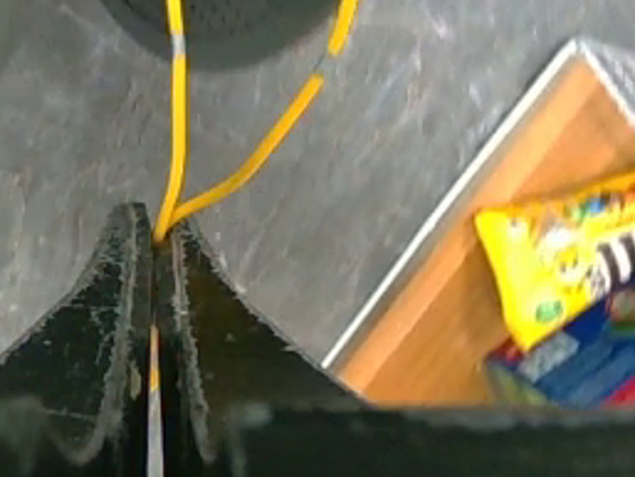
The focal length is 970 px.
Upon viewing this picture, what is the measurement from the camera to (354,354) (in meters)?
0.461

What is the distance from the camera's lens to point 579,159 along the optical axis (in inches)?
19.39

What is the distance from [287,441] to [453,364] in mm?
476

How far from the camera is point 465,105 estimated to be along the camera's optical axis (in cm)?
45.2

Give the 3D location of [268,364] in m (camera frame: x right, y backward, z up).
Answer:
(-0.005, -0.090, -0.011)

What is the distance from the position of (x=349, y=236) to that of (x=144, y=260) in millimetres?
325

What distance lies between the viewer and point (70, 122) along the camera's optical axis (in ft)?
1.113

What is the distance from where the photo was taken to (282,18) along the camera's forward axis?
0.186 meters

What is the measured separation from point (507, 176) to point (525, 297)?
56 mm

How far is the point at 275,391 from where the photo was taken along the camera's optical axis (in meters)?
0.084

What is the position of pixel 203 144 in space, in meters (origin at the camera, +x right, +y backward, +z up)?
(-0.045, -0.378, 0.037)

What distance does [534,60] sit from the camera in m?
0.466

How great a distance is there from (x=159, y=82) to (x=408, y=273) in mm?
165

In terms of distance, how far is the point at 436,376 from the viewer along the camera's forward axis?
49.9 cm

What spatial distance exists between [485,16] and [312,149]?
0.102m

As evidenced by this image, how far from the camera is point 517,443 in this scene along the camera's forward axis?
1.41 inches

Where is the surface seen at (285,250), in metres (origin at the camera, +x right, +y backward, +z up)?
(-0.015, -0.426, -0.005)

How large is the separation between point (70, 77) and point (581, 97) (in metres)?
0.256
